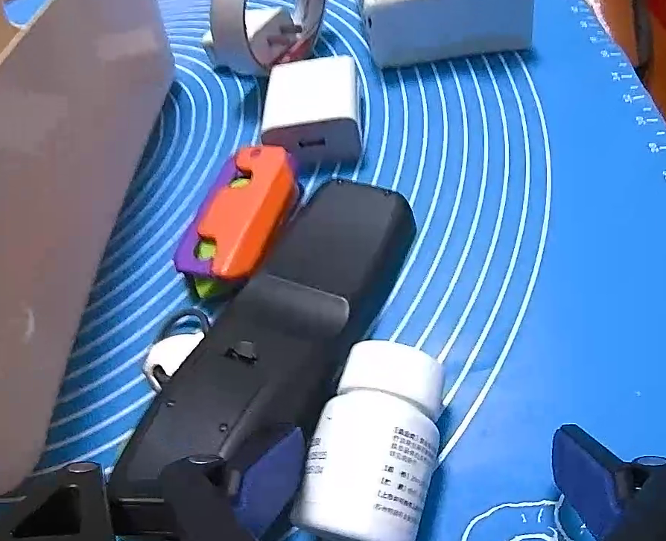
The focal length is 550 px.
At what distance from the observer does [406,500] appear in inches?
5.74

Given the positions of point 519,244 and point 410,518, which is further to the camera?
point 519,244

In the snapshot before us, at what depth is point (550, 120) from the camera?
262mm

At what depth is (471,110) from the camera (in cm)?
27.5

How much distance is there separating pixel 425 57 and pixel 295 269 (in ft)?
0.522

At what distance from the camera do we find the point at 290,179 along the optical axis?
0.244 metres

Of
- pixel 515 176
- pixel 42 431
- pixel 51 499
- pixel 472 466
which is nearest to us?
pixel 51 499

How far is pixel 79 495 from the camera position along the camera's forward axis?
0.081 meters

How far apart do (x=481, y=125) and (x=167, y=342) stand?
0.181 meters

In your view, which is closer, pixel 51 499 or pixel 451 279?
pixel 51 499

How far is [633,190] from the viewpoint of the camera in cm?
22.8

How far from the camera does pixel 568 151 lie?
0.813ft

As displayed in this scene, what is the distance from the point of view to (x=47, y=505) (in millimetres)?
78

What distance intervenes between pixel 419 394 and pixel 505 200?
11.3cm

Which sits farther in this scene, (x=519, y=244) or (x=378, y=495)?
(x=519, y=244)

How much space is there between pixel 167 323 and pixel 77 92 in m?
0.110

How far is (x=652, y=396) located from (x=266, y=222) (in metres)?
0.168

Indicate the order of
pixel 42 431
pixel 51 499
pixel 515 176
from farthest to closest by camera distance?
pixel 515 176 > pixel 42 431 > pixel 51 499

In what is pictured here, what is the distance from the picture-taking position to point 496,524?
0.536 ft

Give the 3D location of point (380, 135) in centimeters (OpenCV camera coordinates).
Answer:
(2.2, -6.8, 27.4)

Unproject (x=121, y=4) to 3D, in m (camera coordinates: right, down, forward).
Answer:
(-0.112, -0.133, 0.245)

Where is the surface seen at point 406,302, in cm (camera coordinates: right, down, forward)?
(2.9, 1.3, 21.7)
